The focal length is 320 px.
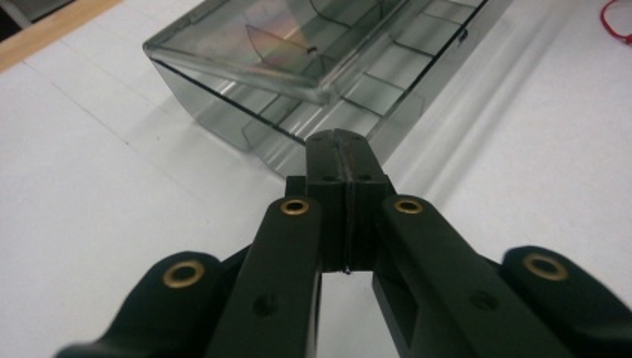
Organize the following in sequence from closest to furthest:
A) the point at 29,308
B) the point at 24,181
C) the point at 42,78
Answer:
1. the point at 29,308
2. the point at 24,181
3. the point at 42,78

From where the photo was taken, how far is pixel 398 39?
0.695 ft

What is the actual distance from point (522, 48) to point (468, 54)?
3.6 centimetres

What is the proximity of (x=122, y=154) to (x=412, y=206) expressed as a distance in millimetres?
176

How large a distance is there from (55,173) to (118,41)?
4.99 inches

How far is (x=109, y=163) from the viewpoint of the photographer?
0.186 meters

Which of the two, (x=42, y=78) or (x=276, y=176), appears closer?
(x=276, y=176)

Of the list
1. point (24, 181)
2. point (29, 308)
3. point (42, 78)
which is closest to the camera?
point (29, 308)

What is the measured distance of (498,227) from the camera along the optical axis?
0.139 meters

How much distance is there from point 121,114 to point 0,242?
93 mm

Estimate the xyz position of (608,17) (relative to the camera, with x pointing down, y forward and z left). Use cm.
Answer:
(-10.2, 20.3, -18.4)

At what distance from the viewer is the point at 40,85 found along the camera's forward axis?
9.22 inches

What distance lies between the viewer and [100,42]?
257 millimetres

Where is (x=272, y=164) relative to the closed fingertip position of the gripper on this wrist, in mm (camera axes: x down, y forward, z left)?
(-3, 55, 27)

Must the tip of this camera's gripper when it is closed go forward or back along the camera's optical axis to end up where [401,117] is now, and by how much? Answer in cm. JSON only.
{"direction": "forward", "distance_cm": 3.1}

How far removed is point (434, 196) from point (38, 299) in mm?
188

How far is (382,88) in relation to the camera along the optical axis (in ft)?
0.624

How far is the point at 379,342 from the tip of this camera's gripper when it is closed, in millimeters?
70

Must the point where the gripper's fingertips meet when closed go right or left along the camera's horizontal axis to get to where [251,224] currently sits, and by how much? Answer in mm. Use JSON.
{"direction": "left", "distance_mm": 36}

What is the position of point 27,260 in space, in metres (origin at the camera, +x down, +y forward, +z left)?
(0.039, 0.158, 0.142)

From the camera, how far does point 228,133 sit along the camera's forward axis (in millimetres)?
170

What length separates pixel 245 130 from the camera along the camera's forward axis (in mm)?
148

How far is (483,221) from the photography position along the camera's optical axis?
14.2cm

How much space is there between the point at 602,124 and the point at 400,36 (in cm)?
12.2

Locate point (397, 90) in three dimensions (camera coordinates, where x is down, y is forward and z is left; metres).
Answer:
(-0.052, 0.188, -0.047)

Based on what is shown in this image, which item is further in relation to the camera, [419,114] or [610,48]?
[610,48]

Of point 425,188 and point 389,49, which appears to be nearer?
point 425,188
